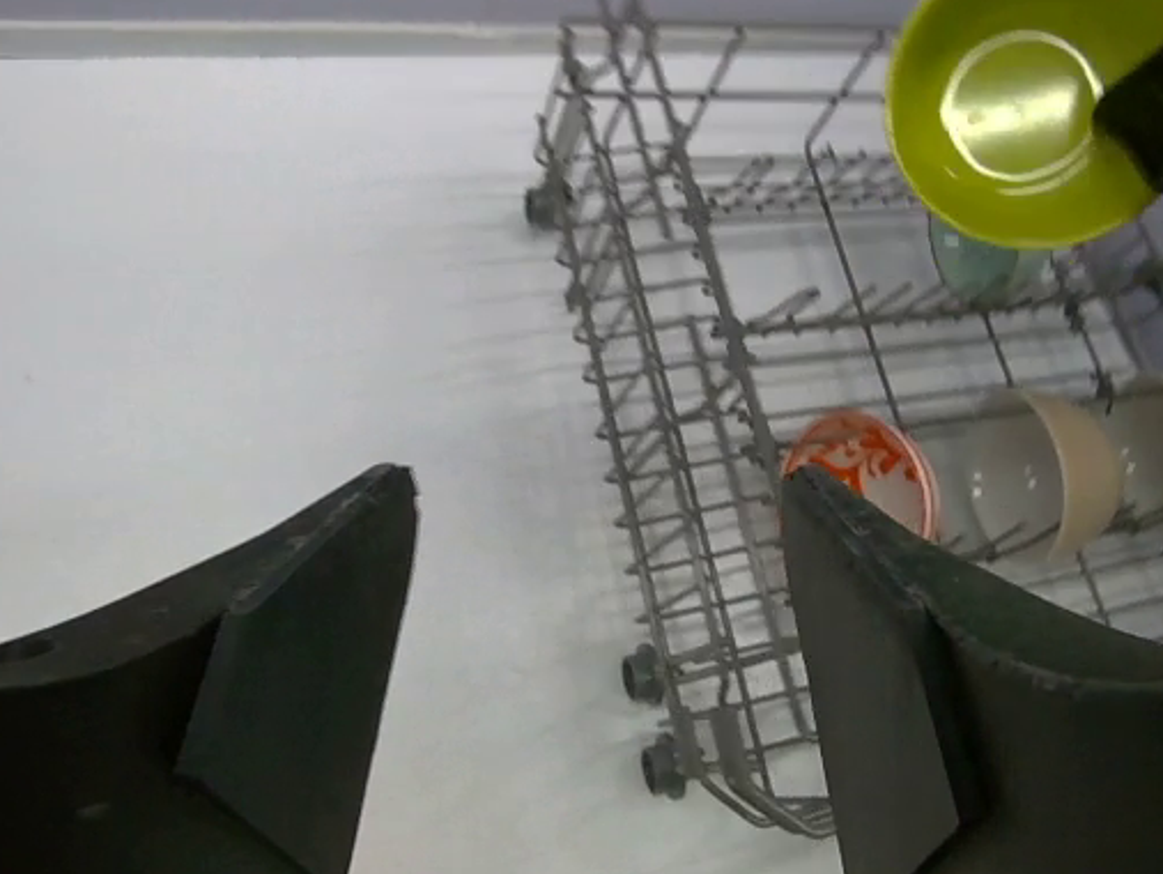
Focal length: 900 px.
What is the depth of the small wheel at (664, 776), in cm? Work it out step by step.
Physical size ≈ 3.1 cm
Edge pixels: (653, 743), (671, 797)
Size in pixels = √((671 - 653)² + (797 - 743)²) = 57 px
Distance from the camera = focal length · physical size / size in pixels = 900 · 3.1 / 57 = 48.9 cm
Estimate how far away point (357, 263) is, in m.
0.61
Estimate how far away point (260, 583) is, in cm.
9.3
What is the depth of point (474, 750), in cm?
50.3
